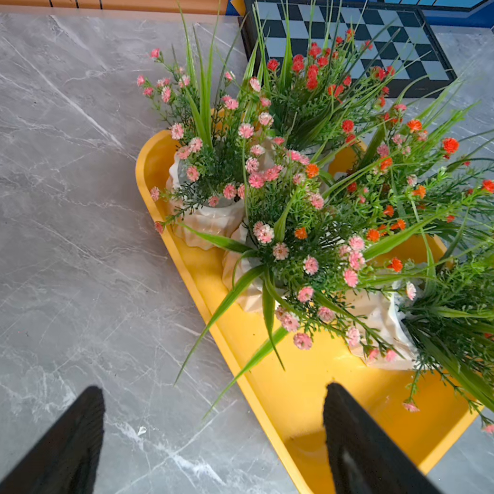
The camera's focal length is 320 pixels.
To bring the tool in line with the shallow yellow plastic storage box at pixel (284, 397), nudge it right.
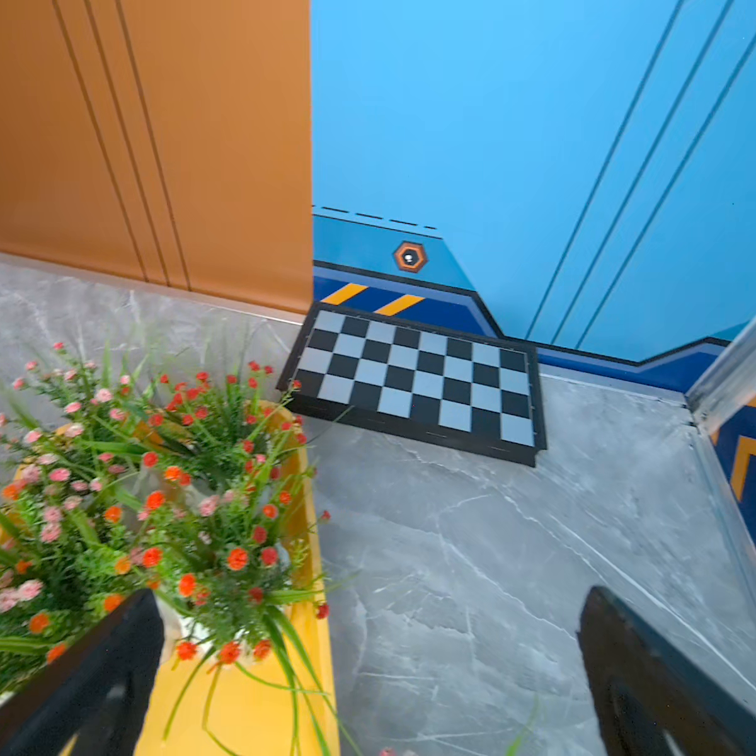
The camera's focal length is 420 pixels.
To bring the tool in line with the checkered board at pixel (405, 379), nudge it right.
